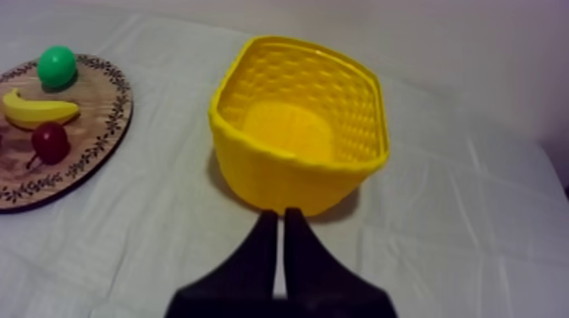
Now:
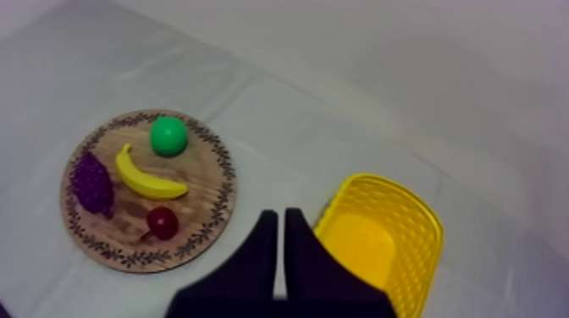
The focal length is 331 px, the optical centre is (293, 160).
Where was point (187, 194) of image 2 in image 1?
[79, 116]
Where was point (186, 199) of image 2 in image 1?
[79, 121]
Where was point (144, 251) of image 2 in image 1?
[32, 181]
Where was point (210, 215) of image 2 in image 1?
[105, 127]
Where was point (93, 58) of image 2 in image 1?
out of view
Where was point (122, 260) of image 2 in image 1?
[7, 197]
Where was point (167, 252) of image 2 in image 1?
[57, 175]
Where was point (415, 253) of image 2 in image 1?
[354, 118]
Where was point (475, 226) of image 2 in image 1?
[413, 106]
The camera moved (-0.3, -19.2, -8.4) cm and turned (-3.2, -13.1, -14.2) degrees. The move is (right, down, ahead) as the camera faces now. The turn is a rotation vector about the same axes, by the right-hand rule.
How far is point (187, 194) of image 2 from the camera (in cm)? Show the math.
Same point in image 1: (79, 116)
Lens distortion: too large to triangulate
Depth by eye ~ 50.3 cm
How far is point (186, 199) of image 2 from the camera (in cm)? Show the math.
Same point in image 1: (79, 121)
Lens distortion: too large to triangulate
Depth by eye ~ 49.8 cm
